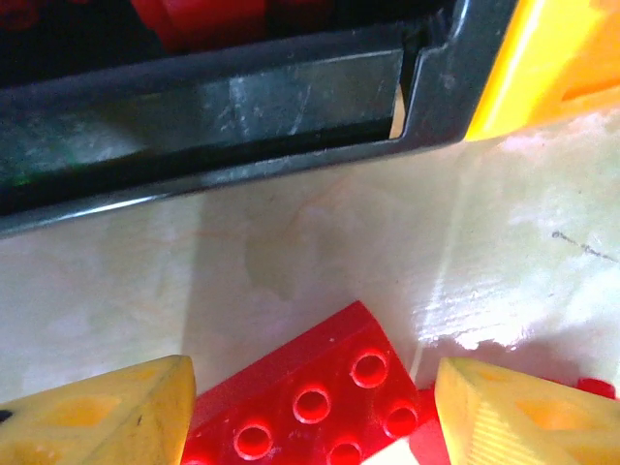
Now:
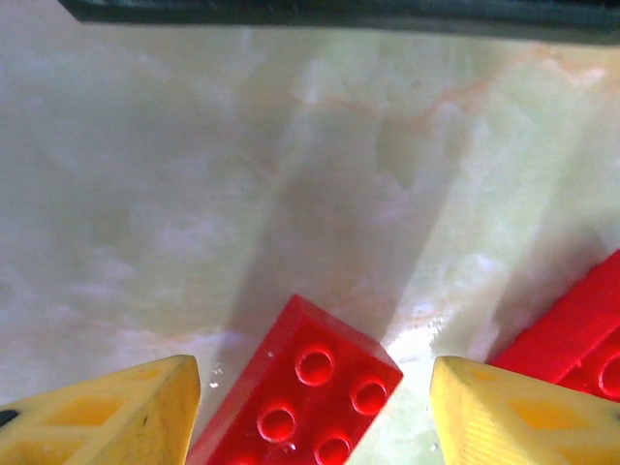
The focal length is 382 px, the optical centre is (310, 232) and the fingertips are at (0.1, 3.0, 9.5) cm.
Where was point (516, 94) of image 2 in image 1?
[380, 181]
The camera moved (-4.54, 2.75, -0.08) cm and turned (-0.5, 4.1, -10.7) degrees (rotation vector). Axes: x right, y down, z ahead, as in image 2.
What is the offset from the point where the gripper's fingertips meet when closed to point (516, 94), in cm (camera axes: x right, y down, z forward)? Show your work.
In image 1: (380, 181)
Lens distortion: small
With the camera's turn undone = (380, 181) rotated by (0.5, -4.1, 10.7) degrees = (361, 189)
Shift in x = 361 - 516 = -155 px
Pixels from centre = 361 - 310 = 51 px
Depth = (focal length * move right - pixels from centre * move ahead) / shift = (382 * (-4.54) - 51 * (-0.08)) / (-155) = (-1734.28 - (-4.08)) / (-155) = -1730.2 / (-155) = 11.2 cm
Right of the camera = (x - centre x) * depth / focal length = (516 - 310) * 11.2 / 382 = 6.0 cm
Down from the camera = (y - centre y) * depth / focal length = (94 - 232) * 11.2 / 382 = -4.0 cm
Offset = (right, down, depth) - fingertips = (6.0, -4.0, 11.2) - (0.1, 3.0, 9.5) = (5.9, -7.0, 1.7) cm
Is that point where the fingertips would close? no
